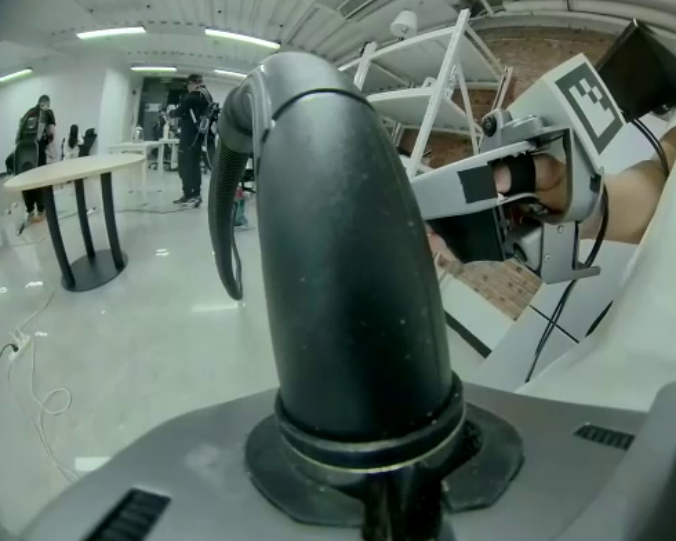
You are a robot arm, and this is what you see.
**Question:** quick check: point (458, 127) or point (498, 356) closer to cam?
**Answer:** point (498, 356)

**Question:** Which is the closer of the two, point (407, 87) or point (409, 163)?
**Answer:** point (409, 163)

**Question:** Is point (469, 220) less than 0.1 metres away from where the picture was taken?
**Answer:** no

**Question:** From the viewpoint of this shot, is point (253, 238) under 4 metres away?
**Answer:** yes

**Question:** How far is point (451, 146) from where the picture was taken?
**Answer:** about 1.39 metres

